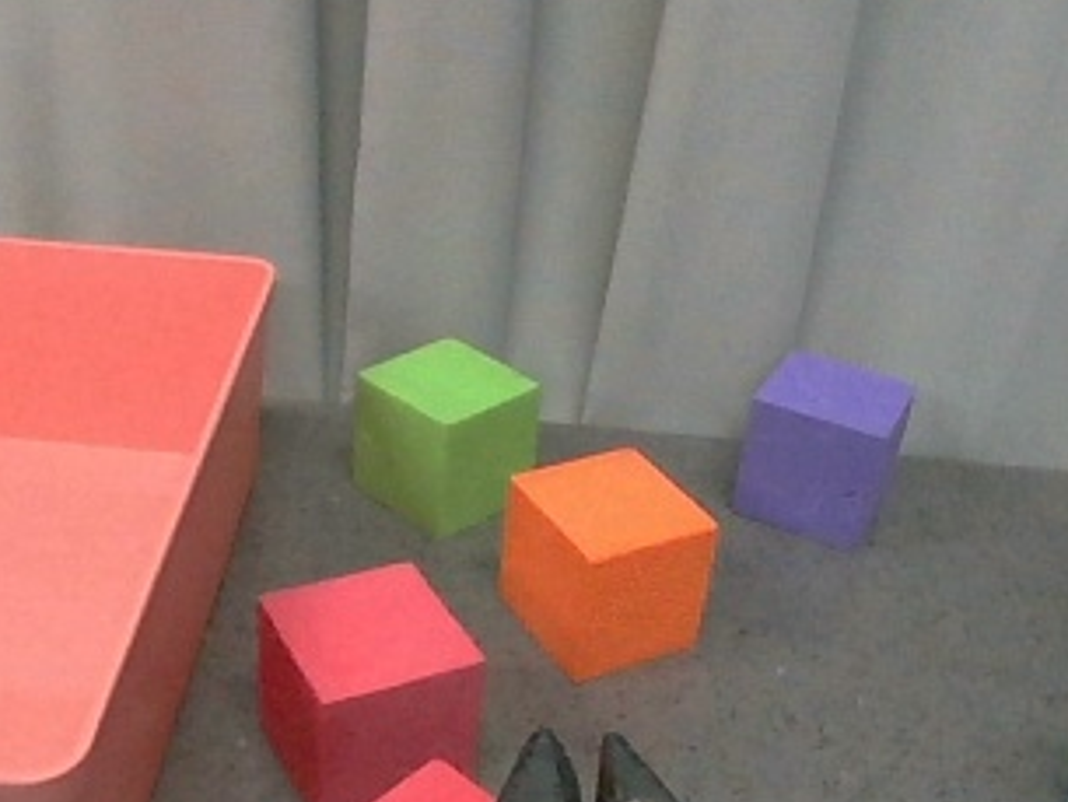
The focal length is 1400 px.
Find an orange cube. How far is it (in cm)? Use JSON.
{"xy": [607, 544], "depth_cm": 52.4}
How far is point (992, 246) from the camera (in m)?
0.649
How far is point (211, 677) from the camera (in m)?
0.542
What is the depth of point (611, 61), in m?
0.638
